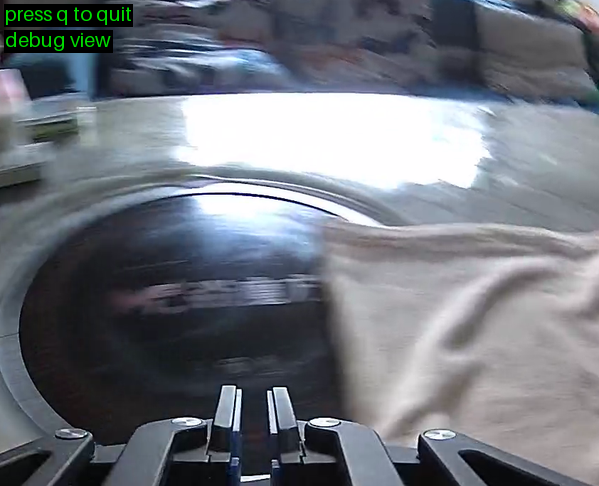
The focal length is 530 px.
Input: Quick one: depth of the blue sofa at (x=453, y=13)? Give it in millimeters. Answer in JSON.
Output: {"value_mm": 2047}
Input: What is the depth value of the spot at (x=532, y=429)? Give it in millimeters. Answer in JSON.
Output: {"value_mm": 203}
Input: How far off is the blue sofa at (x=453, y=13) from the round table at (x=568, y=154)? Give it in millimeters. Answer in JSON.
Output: {"value_mm": 1801}
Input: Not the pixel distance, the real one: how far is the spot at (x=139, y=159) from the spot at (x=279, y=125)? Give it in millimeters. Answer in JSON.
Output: {"value_mm": 143}
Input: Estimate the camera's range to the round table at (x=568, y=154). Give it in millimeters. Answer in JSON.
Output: {"value_mm": 522}
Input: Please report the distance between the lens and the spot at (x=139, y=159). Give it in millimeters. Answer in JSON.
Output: {"value_mm": 406}
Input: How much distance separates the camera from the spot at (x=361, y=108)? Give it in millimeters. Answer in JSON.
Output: {"value_mm": 560}
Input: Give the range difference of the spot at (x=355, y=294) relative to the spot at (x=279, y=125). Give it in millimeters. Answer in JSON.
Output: {"value_mm": -213}
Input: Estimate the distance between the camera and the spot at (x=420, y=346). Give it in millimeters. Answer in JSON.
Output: {"value_mm": 245}
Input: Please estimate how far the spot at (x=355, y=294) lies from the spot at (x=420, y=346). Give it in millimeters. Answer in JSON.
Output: {"value_mm": 47}
